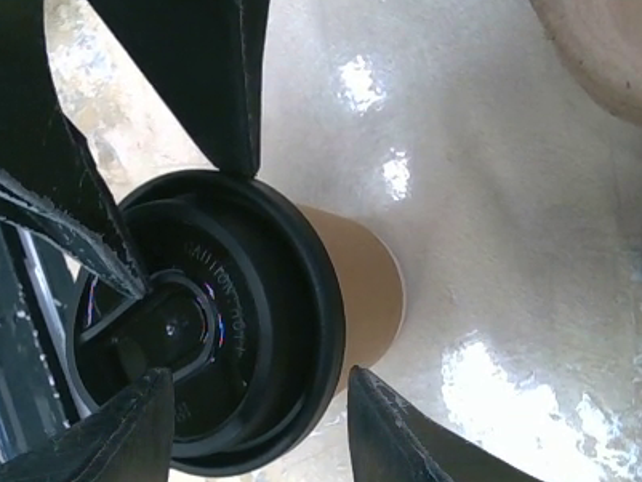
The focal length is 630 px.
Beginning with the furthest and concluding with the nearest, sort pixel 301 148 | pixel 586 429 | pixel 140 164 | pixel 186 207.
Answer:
pixel 140 164
pixel 301 148
pixel 586 429
pixel 186 207

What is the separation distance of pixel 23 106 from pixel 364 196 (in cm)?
17.8

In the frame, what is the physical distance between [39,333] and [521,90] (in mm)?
285

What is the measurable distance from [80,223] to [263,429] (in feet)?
0.249

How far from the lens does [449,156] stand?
24.3cm

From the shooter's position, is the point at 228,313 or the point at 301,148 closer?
the point at 228,313

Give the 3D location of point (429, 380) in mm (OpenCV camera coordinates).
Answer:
(42, 55, 247)

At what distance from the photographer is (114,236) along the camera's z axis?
0.445 feet

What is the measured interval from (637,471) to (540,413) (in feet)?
0.115

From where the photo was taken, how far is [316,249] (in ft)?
0.535

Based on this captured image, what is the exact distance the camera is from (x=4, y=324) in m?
0.365

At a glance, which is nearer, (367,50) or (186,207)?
(186,207)

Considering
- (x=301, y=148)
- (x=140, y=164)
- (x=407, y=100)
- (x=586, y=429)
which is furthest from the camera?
(x=140, y=164)

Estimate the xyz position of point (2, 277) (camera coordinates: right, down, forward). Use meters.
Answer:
(-0.193, 0.022, 0.365)

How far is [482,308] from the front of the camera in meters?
0.237

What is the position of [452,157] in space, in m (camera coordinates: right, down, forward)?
(0.048, -0.030, 0.243)

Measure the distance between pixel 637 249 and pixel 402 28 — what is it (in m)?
0.116

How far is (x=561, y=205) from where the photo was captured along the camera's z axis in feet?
0.739

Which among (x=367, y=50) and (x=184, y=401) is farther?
(x=367, y=50)

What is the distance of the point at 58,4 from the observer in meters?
0.341

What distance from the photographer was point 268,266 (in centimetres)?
15.9

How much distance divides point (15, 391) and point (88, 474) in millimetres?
328

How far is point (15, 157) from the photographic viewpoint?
0.319 ft
